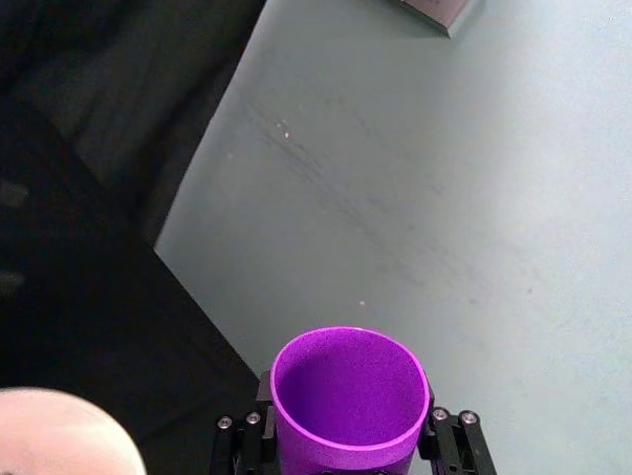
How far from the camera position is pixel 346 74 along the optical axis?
0.74 m

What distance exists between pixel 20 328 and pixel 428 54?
0.67 metres

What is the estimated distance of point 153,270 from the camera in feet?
1.76

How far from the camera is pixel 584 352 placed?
0.60m

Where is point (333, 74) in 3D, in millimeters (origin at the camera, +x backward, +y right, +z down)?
(-756, 33, -299)

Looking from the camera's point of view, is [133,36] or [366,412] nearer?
[366,412]

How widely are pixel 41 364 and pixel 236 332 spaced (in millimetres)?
545

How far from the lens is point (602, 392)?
0.59 meters

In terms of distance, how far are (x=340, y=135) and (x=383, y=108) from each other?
3.57 inches

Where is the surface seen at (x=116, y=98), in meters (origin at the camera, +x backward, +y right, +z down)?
(-0.778, -0.380, -0.266)

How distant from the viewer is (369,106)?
72.7cm

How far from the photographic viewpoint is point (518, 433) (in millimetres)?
643

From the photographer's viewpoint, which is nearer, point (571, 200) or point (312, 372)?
point (312, 372)

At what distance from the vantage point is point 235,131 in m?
0.86

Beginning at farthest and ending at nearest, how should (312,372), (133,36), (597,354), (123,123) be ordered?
(123,123) → (133,36) → (597,354) → (312,372)

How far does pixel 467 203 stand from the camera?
0.66 m

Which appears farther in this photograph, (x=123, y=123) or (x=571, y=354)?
(x=123, y=123)

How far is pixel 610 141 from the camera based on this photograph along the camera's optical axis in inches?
22.48

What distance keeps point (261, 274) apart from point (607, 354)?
1.952 ft

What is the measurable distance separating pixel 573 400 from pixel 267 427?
2.096 ft

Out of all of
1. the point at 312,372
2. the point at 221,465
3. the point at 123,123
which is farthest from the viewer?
the point at 123,123

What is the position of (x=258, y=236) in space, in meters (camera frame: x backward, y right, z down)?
(-0.847, -0.118, -0.002)

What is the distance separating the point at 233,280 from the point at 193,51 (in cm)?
45.8
